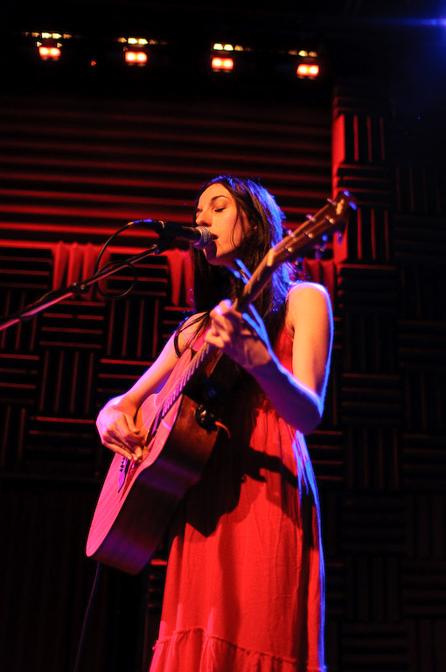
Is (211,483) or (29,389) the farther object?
(29,389)

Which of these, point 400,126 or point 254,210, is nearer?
point 254,210

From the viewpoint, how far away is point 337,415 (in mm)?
3611

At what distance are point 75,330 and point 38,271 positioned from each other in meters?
0.48

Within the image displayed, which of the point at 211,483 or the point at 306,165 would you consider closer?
the point at 211,483

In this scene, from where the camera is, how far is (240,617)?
1459 millimetres

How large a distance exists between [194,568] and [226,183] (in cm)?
138

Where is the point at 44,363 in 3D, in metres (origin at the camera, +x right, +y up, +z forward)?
(-1.17, -0.18, 3.65)

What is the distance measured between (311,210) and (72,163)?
1.85 m

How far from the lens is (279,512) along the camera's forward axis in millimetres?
1536

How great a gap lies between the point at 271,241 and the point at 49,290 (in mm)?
2148

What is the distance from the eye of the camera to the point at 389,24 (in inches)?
154

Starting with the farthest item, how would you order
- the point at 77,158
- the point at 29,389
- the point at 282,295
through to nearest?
1. the point at 77,158
2. the point at 29,389
3. the point at 282,295

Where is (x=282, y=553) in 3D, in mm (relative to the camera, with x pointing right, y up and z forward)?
(160, -582, 1494)

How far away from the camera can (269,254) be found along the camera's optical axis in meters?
1.33

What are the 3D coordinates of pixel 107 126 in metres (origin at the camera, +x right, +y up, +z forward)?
(-0.89, 1.61, 4.29)

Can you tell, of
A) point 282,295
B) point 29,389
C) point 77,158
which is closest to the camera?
point 282,295

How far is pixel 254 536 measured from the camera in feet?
4.99

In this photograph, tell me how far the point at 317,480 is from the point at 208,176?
2353mm

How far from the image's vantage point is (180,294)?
3777mm

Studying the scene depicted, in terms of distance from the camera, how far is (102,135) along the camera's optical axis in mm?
4270

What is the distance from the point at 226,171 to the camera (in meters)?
4.25

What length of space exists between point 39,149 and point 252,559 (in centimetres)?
371
